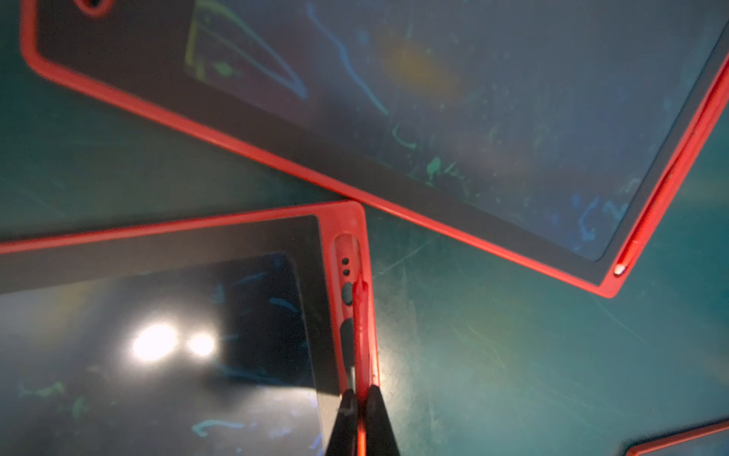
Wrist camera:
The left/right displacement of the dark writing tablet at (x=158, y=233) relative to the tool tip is 2.2 inches to the left.
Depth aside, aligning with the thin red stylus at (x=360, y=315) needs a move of 0.0 inches to the right and 1.3 inches up.
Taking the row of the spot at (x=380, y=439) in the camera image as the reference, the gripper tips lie above it.
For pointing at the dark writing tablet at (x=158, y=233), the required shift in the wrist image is up.
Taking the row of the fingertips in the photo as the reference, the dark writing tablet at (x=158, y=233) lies above it.
